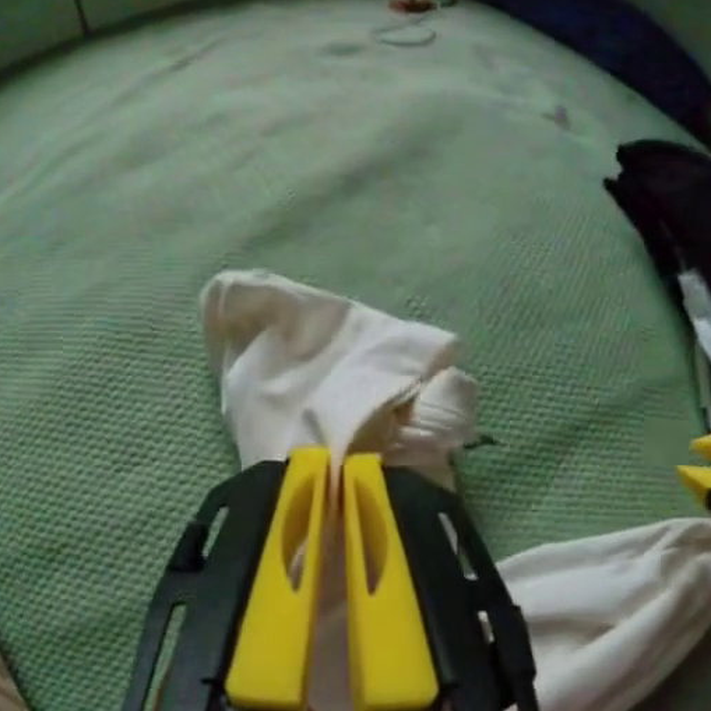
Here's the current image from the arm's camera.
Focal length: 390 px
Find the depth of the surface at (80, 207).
34.0 cm

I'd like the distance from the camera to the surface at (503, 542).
22.5 cm

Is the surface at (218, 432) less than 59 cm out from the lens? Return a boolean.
true

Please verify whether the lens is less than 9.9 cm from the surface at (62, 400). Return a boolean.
false

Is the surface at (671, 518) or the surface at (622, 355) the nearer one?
the surface at (671, 518)

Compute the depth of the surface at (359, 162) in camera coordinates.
38.7 cm

